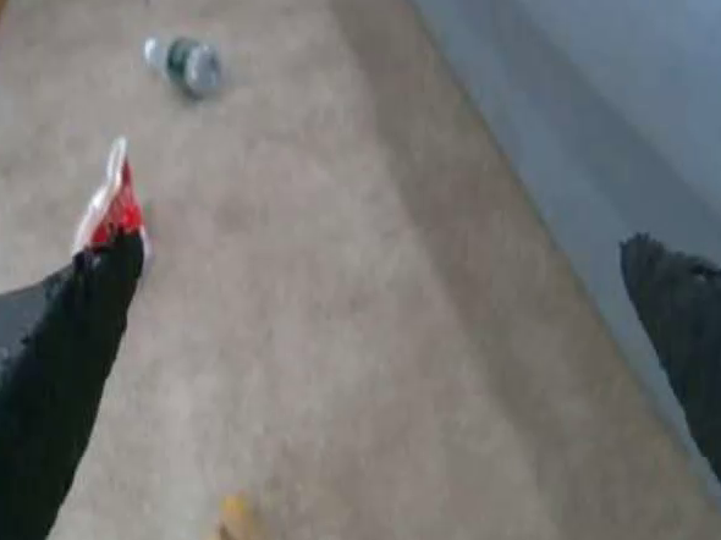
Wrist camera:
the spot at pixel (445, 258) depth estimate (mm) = 640
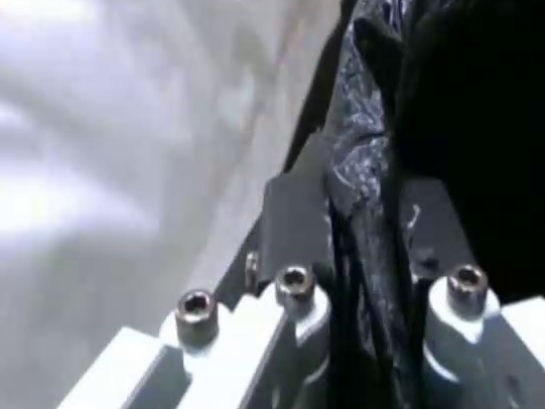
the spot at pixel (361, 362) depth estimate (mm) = 102
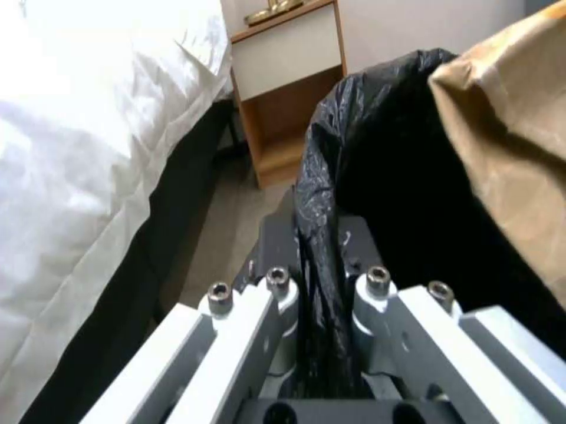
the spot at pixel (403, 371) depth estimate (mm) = 80
